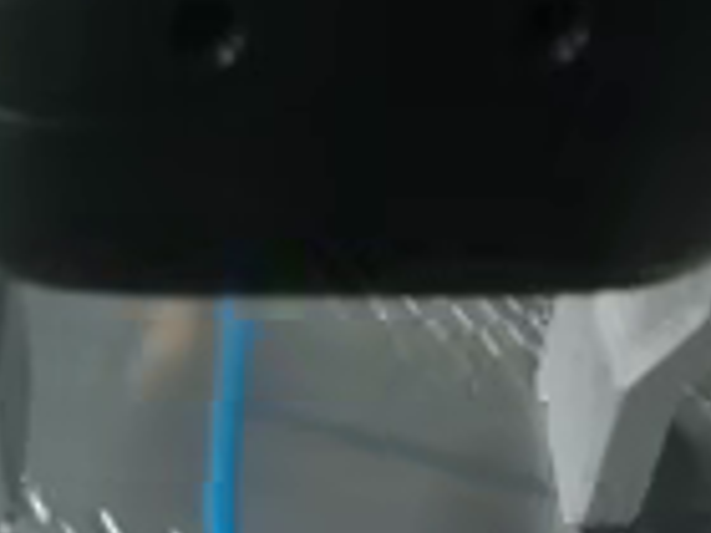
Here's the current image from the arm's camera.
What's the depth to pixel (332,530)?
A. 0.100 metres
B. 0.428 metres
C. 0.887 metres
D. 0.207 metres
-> B. 0.428 metres
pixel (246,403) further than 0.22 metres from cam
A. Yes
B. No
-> A. Yes
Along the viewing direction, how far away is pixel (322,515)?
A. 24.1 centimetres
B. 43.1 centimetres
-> B. 43.1 centimetres
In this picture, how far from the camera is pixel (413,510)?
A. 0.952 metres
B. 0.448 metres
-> B. 0.448 metres
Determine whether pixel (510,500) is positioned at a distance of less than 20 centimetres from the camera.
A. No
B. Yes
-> A. No
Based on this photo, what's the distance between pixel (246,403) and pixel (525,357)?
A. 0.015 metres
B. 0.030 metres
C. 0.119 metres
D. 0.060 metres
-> C. 0.119 metres
